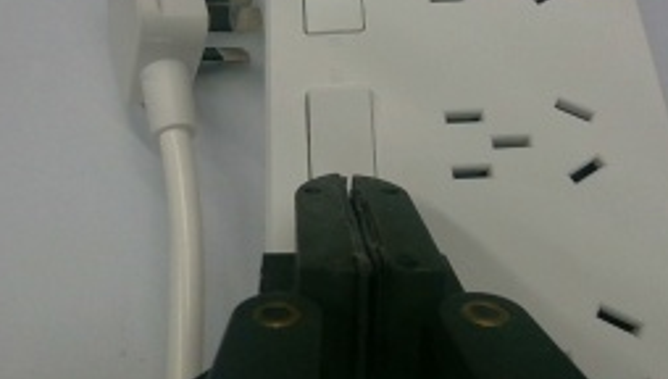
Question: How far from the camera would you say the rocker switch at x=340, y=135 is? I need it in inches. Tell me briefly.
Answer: Roughly 4.8 inches from the viewpoint.

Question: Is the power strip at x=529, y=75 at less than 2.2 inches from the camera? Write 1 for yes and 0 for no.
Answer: 0

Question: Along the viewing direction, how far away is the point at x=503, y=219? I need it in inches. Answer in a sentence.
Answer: That's 4.5 inches.

